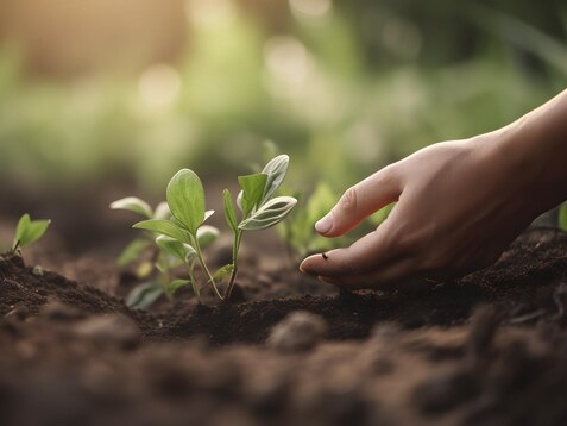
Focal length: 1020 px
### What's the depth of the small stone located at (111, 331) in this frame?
Approx. 58 cm

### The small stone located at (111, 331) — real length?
Approx. 4 cm

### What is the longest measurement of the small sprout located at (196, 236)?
Approx. 15 cm

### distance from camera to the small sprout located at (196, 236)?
Approx. 72 cm

